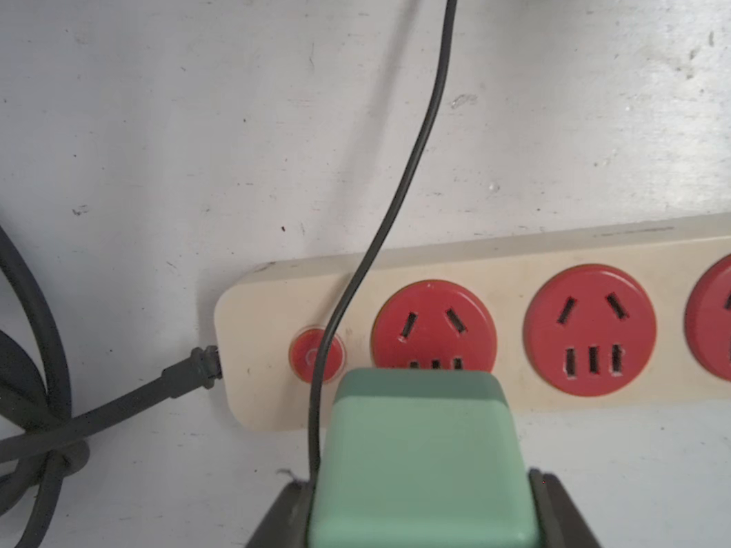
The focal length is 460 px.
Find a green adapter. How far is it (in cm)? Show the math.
Position in the image: (422, 518)
Edges: (315, 492), (531, 492)
Size in the image = 531 - 315 = 216 px
Real size ≈ 3.6 cm
Distance from the camera = focal length × real size / size in the image = 460 × 3.6 / 216 = 7.7 cm
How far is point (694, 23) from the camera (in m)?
0.14
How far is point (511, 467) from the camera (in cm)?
8.2
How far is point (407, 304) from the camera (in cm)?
13.2
